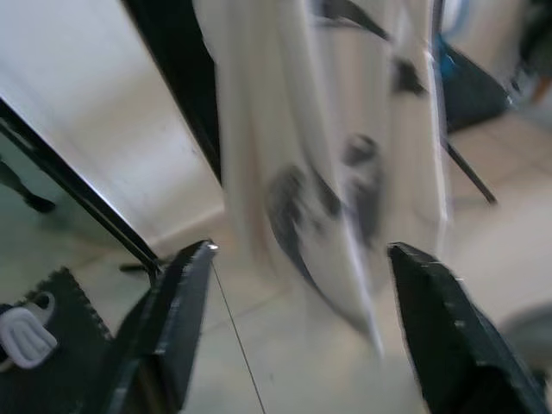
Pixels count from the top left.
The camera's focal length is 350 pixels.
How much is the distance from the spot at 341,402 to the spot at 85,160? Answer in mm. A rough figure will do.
Around 894 mm.
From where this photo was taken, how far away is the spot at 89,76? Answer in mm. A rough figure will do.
Around 817 mm.
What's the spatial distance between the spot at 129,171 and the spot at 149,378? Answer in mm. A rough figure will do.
Around 995 mm.
